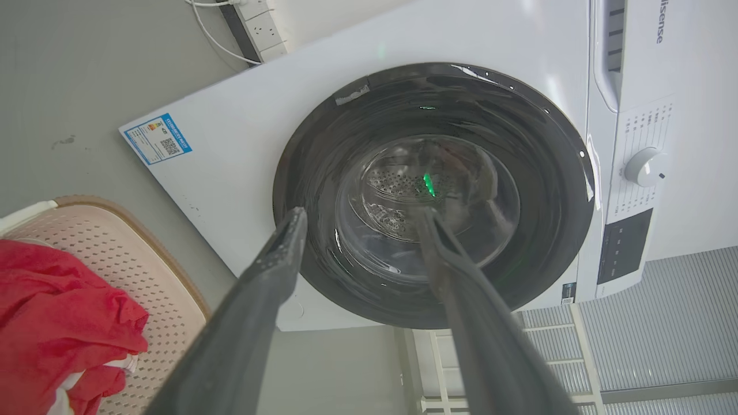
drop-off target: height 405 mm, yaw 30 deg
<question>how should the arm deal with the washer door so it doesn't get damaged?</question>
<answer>pull gently by its edge</answer>
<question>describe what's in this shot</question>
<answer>A gripper is in front of a white front-loading washing machine with a dark round door, next to a perforated basket holding red fabric.</answer>
<question>which one is more distant the spot at pixel [213, 161] or the basket at [144, 253]</question>
<answer>The spot at pixel [213, 161].</answer>
<question>Give me the range from the camera to the spot at pixel [548, 119]. Roughly is fine. Write numbers in words.</question>
<answer>Thirty-six centimetres.</answer>
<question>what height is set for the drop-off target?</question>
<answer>The drop-off height is set to 405 mm.</answer>
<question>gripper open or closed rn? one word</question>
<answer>open</answer>
